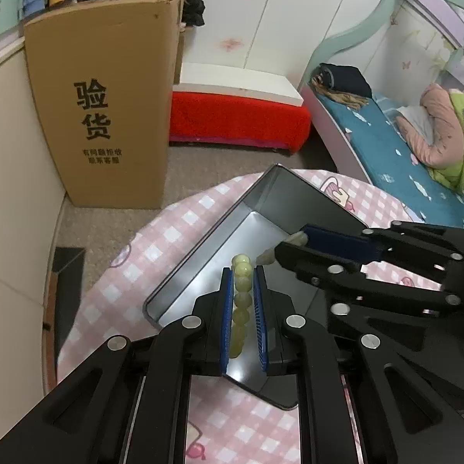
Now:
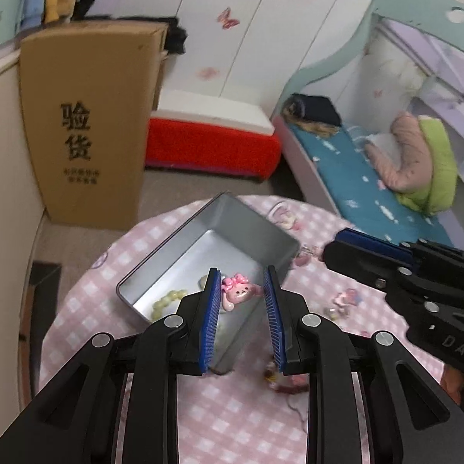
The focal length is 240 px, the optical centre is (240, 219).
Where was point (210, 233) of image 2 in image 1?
[254, 215]
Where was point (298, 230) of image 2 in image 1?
[352, 210]
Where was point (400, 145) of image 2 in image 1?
[431, 119]
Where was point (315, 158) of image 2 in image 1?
[347, 130]
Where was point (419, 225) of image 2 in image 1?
[451, 203]
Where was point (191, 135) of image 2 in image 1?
[217, 107]
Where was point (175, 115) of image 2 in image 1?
[198, 88]
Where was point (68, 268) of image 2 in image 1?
[92, 251]
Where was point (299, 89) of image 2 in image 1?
[327, 59]
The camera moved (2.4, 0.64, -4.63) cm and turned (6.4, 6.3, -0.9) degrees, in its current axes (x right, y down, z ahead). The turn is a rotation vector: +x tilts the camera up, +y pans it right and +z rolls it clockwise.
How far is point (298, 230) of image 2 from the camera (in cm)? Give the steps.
Match in image 1: (352, 210)
Lens distortion: too large to triangulate
Depth ~ 33.3 cm
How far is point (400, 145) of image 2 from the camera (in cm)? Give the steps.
Match in image 1: (431, 119)
Lens distortion: too large to triangulate
Depth ~ 125.8 cm
